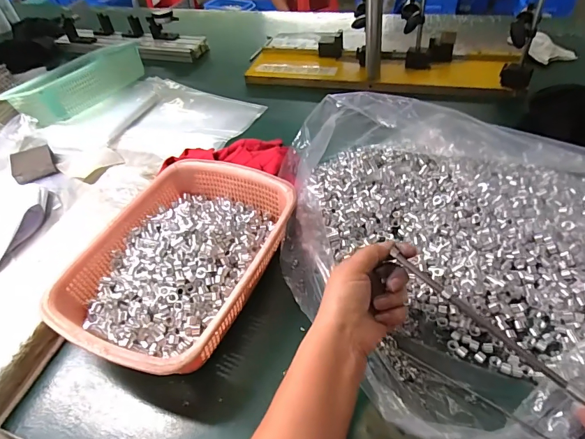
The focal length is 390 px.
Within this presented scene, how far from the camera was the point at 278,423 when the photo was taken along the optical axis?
1.041 ft

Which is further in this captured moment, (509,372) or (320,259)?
(320,259)

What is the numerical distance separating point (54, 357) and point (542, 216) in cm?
62.8

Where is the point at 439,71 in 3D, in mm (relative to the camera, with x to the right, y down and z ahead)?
(305, -306, 802)

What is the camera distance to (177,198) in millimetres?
583

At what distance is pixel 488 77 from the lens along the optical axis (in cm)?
75.3

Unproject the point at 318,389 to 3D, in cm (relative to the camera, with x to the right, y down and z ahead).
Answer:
(2.2, 14.3, 32.6)

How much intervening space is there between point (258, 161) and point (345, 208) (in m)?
0.163

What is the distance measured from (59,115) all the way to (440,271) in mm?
765

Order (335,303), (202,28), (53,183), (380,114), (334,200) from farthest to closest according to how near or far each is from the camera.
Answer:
(202,28)
(53,183)
(334,200)
(380,114)
(335,303)

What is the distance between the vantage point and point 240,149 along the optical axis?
63.3 centimetres

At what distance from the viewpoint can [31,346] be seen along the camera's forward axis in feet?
1.456

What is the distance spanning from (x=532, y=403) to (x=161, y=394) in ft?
1.217

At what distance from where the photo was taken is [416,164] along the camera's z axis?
1.940 ft

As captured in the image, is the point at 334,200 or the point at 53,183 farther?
the point at 53,183

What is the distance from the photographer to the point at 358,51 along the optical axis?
2.782 ft

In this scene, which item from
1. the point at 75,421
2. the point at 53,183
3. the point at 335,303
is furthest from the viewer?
the point at 53,183

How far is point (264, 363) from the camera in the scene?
442 mm

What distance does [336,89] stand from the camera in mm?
851

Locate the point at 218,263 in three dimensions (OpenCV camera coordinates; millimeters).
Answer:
(-91, 55, 480)

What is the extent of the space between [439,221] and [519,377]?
0.694ft

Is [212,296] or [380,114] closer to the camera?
[212,296]

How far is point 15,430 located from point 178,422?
178mm
